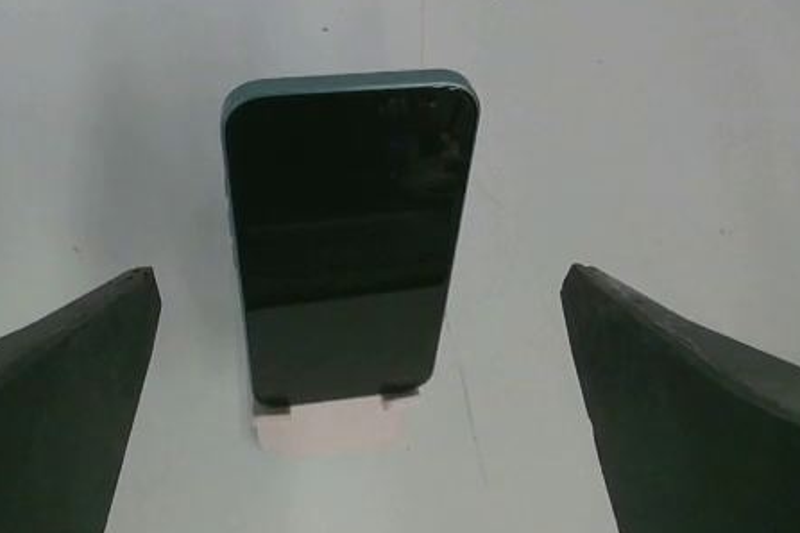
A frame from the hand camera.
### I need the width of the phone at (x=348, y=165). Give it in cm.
It measures about 7.3 centimetres.

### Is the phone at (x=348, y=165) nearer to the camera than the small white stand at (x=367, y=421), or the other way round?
The nearer one is the phone.

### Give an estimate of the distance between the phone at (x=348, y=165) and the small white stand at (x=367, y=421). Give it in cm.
~17.1 centimetres

